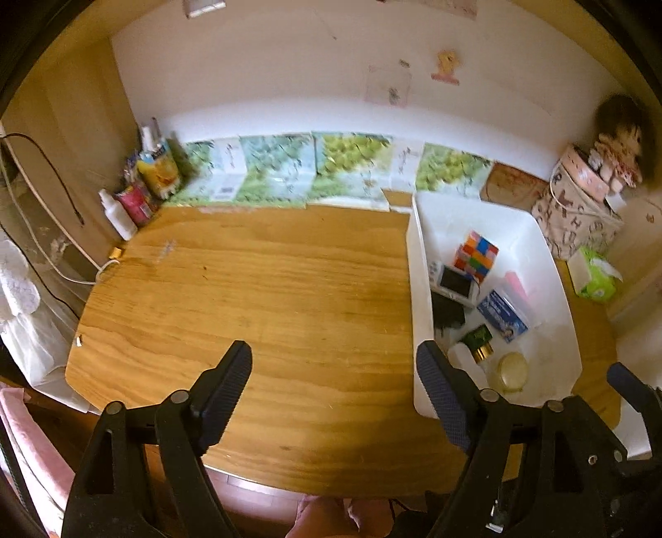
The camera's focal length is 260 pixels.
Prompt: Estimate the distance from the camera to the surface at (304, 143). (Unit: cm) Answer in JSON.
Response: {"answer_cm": 44.4}

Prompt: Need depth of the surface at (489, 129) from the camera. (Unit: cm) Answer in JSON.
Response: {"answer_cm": 34.7}

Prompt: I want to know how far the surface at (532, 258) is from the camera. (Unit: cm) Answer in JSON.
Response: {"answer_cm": 33.8}

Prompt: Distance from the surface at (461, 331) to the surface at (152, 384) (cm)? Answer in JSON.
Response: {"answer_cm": 45.4}

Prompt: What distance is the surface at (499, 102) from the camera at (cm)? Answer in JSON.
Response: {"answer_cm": 29.5}

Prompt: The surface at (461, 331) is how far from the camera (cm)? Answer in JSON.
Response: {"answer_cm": 32.3}

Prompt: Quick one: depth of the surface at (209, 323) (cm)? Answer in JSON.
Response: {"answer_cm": 33.4}

